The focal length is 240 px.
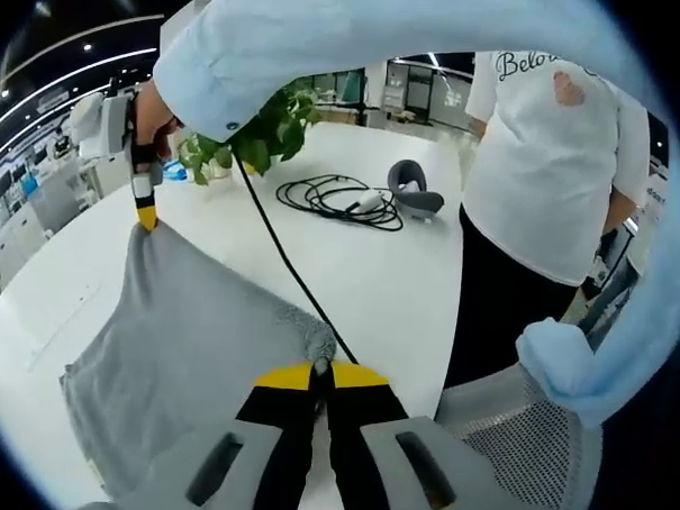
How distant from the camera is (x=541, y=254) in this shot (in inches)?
12.33

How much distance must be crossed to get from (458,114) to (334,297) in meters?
5.88

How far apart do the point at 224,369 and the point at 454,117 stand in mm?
6036

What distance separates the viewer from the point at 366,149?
0.96 metres

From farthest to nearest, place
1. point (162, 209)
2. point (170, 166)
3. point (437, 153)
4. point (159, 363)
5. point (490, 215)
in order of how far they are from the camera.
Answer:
point (437, 153)
point (170, 166)
point (162, 209)
point (490, 215)
point (159, 363)

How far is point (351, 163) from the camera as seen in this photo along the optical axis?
80.2cm

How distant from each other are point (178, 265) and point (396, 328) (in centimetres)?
28.1

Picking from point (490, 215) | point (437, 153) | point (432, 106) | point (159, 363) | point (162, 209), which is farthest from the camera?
point (432, 106)

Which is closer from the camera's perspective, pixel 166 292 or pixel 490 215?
pixel 166 292

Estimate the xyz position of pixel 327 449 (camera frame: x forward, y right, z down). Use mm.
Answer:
(180, -11, 195)

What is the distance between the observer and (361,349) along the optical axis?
27.8 cm

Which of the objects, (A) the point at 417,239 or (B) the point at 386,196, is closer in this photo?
(A) the point at 417,239

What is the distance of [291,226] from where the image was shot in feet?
1.54

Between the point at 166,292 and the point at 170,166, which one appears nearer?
the point at 166,292

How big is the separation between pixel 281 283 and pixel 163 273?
0.18m

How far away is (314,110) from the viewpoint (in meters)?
0.56

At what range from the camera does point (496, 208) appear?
381mm

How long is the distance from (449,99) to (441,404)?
6025 millimetres

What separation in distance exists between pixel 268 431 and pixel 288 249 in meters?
0.37

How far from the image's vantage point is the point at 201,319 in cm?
20.5

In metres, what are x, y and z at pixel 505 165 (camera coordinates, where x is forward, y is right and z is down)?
(0.335, 0.300, -0.161)

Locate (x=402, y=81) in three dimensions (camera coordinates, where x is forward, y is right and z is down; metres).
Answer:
(4.269, 1.459, -3.963)

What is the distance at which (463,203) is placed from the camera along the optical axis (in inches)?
19.78
